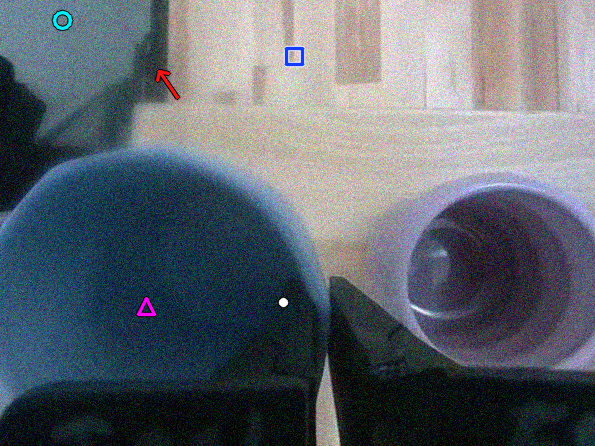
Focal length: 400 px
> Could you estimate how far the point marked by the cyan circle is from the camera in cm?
125.7 centimeters
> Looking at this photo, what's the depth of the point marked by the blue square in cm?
43.2 centimeters
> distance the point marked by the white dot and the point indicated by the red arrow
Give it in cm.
43.1 centimeters
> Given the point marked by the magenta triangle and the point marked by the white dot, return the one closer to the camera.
the point marked by the white dot
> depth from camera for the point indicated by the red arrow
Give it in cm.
44.4 centimeters
